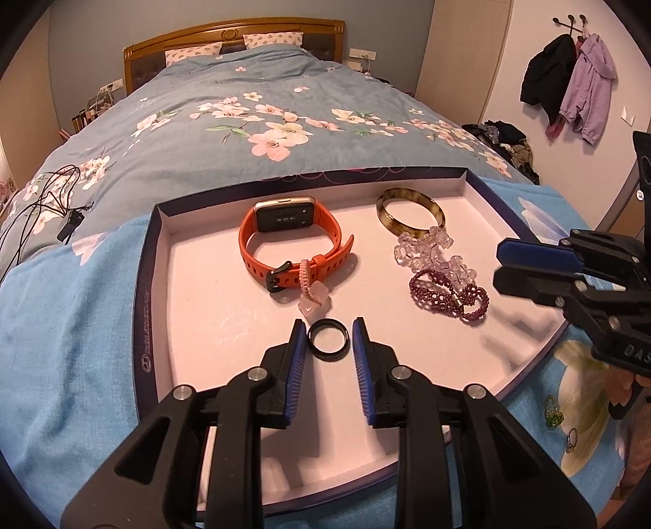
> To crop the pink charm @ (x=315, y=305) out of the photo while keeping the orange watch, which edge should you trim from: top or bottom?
bottom
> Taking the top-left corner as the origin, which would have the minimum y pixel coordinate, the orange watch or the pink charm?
the orange watch
